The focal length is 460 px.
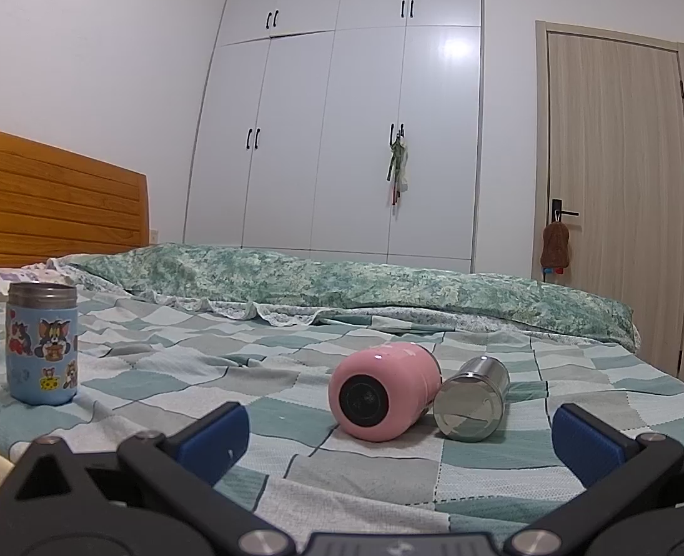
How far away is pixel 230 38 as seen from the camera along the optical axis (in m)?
2.761

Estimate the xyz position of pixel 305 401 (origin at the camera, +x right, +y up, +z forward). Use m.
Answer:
(-0.041, -0.132, 0.489)

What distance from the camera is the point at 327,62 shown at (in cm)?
254.2

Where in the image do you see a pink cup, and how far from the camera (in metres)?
[386,389], 0.374 metres

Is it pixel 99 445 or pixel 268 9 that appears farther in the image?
pixel 268 9

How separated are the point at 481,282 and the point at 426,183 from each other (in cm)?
129.4

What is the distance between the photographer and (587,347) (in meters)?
0.863

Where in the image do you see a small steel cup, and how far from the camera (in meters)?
(471, 398), 0.389 meters

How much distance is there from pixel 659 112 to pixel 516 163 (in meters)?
0.909

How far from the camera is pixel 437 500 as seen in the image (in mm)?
236

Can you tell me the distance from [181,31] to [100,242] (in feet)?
4.666

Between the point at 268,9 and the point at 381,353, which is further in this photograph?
the point at 268,9

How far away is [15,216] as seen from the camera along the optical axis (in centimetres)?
149.5

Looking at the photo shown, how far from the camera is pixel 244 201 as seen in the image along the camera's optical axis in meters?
2.665

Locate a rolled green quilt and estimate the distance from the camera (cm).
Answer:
(371, 285), 122.2 cm

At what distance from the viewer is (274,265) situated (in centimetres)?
145.6

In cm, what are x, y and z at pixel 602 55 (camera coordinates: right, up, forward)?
(139.9, 126.6, 207.4)

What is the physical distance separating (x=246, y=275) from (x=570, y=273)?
158.7 centimetres

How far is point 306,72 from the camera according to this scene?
2.580 metres

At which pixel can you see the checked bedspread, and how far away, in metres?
(338, 475), 0.276 metres

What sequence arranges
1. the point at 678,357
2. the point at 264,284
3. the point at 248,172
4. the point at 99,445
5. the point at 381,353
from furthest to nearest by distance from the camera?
1. the point at 248,172
2. the point at 678,357
3. the point at 264,284
4. the point at 381,353
5. the point at 99,445
